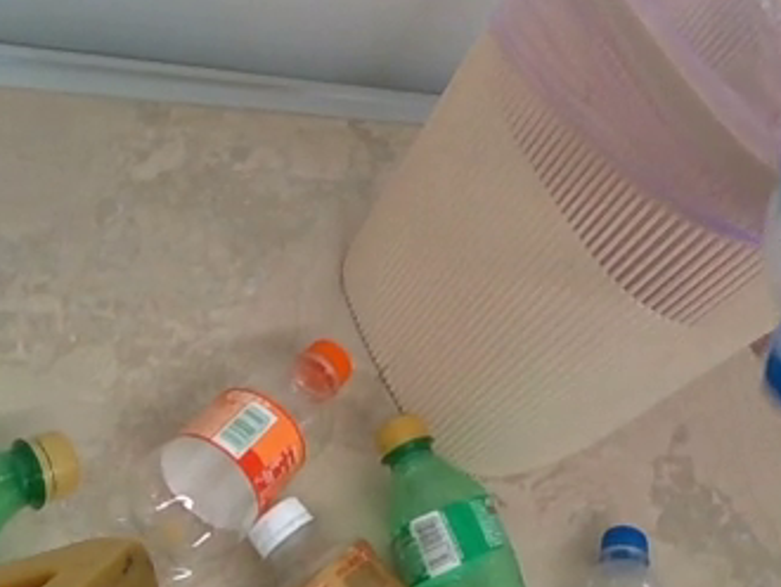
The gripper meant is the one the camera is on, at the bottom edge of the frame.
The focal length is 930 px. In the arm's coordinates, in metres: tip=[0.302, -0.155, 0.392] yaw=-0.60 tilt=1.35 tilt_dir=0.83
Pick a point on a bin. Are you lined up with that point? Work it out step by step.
Bin: pixel (571, 204)
Where the gripper would land, going straight down: below the picture
Gap right in the picture ≈ 0.131 m
Gap up in the picture ≈ 0.306 m
Picture right, in the arm's axes = (cos(yaw), sin(yaw)) = (cos(-0.60), sin(-0.60)) = (0.825, -0.565)
Picture up, in the arm's axes = (-sin(yaw), cos(yaw)) = (0.565, 0.825)
Move = gap right * picture right + gap up * picture up = 0.131 * (0.825, -0.565) + 0.306 * (0.565, 0.825) = (0.281, 0.178) m
New position = tip + move = (0.302, -0.155) + (0.281, 0.178) = (0.583, 0.023) m
Length of the move = sqrt(0.281^2 + 0.178^2) = 0.333 m
Lined up (within 0.02 m)? 0.333 >= 0.02, so no
